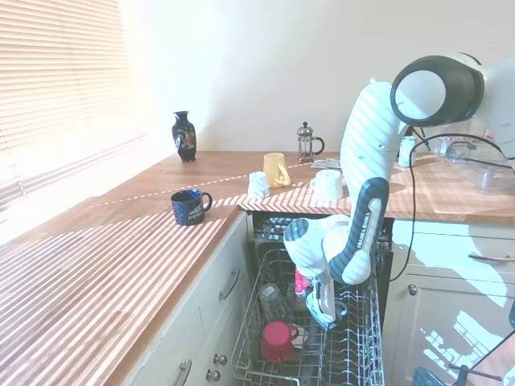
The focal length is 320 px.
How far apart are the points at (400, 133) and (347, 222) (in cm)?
25.2
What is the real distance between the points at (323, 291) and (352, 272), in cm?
15.8
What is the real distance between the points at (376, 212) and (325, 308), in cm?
29.8
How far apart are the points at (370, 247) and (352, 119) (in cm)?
26.3
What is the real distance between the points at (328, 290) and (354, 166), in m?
0.376
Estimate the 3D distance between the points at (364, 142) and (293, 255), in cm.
31.6
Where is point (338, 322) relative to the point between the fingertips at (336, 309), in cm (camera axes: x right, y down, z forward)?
-0.7, 2.2, -4.6
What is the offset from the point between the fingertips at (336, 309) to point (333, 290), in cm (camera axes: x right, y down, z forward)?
-0.7, -5.1, 1.1
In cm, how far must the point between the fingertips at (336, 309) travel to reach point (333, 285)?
7.0
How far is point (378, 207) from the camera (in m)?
0.626
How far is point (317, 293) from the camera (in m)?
0.790
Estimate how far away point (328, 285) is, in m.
0.853
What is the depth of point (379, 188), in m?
0.611
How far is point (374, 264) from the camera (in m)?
0.687
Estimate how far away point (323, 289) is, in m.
0.811
